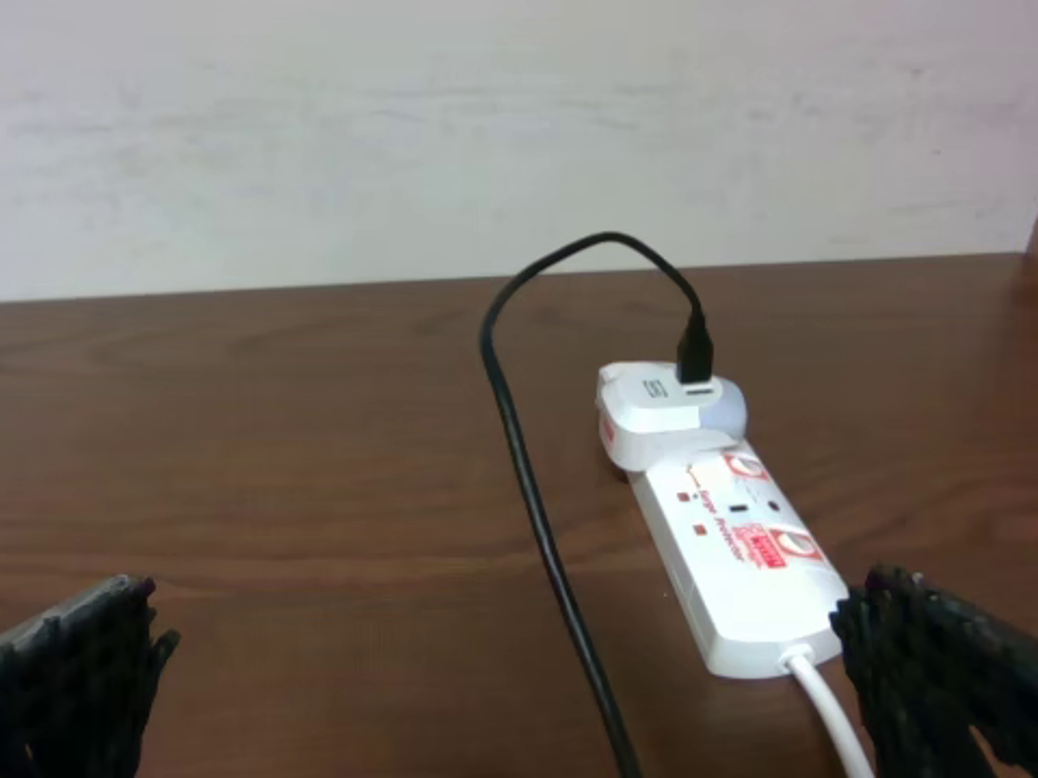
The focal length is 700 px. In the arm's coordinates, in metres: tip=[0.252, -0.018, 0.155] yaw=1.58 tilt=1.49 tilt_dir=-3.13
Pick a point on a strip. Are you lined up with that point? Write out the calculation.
Strip: at (734, 547)
Where the gripper would land, going straight down: below the image
Offset right in the image ≈ 0.100 m
Offset up in the image ≈ 0.161 m
Image right, in the arm's axes = (cos(yaw), sin(yaw)) = (cos(1.58), sin(1.58)) = (-0.009, 1.000)
Image up, in the arm's axes = (-sin(yaw), cos(yaw)) = (-1.000, -0.009)
Move = offset right × image right + offset up × image up = 0.100 × (-0.009, 1.000) + 0.161 × (-1.000, -0.009) = (-0.162, 0.099) m
Goal = tip + move = (0.252, -0.018) + (-0.162, 0.099) = (0.090, 0.081) m
Length of the move = √((-0.162)² + 0.099²) = 0.190 m
Lined up (within 0.02 m)? 0.190 ≥ 0.02, so no
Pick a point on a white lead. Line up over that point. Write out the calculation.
White lead: at (835, 714)
Where the gripper would land, going straight down: below the image
Offset right in the image ≈ 0.119 m
Offset up in the image ≈ 0.094 m
Image right, in the arm's axes = (cos(yaw), sin(yaw)) = (cos(1.58), sin(1.58)) = (-0.009, 1.000)
Image up, in the arm's axes = (-sin(yaw), cos(yaw)) = (-1.000, -0.009)
Move = offset right × image right + offset up × image up = 0.119 × (-0.009, 1.000) + 0.094 × (-1.000, -0.009) = (-0.095, 0.118) m
Goal = tip + move = (0.252, -0.018) + (-0.095, 0.118) = (0.157, 0.100) m
Length of the move = √((-0.095)² + 0.118²) = 0.151 m
Lined up to begin with (within 0.02 m)? 0.151 ≥ 0.02, so no
